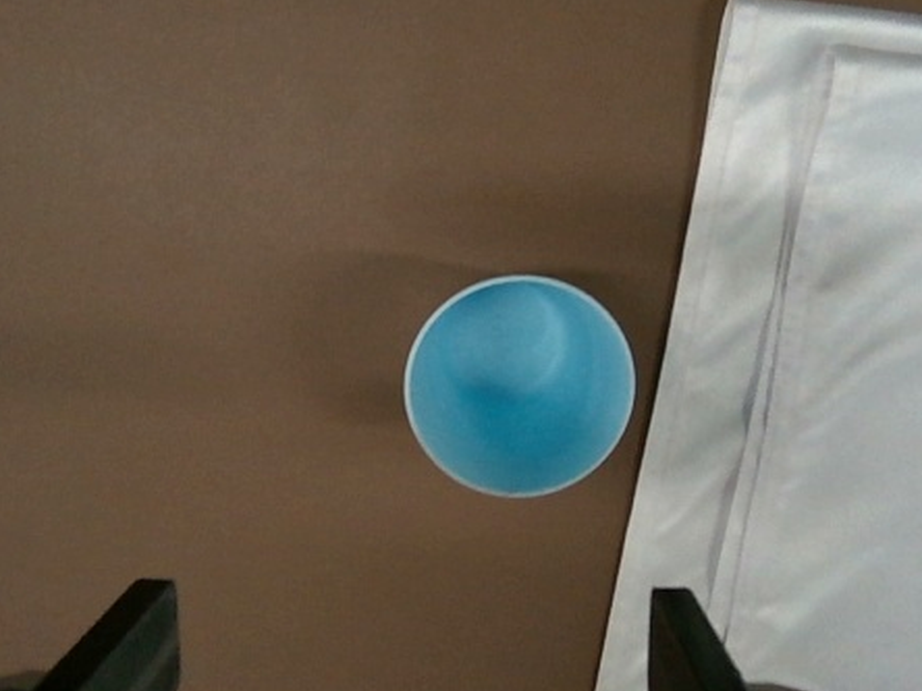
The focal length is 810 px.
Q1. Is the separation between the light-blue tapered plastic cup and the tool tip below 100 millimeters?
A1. nope

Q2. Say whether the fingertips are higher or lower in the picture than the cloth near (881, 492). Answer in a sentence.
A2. The fingertips are lower in the picture.

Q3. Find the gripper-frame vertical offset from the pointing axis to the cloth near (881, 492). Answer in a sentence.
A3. Move the gripper 33 millimeters down.

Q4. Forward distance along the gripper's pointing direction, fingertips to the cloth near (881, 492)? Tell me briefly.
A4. 195 millimeters or so.

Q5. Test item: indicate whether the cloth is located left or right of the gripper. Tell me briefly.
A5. Right, I think.

